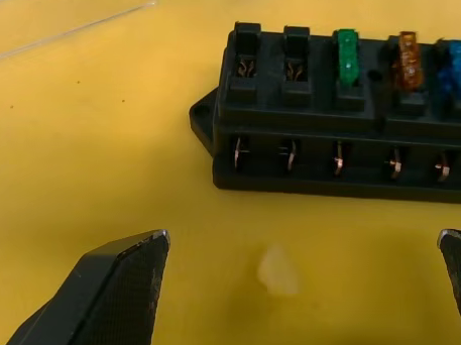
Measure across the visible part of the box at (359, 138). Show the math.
Real size ≈ 5.0 cm
Edges: (356, 196), (366, 38)
Size in the image = sqrt((366 - 356)^2 + (196 - 38)^2) = 158 px
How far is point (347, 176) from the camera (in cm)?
12.1
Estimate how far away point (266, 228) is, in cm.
12.4
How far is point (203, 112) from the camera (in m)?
0.133
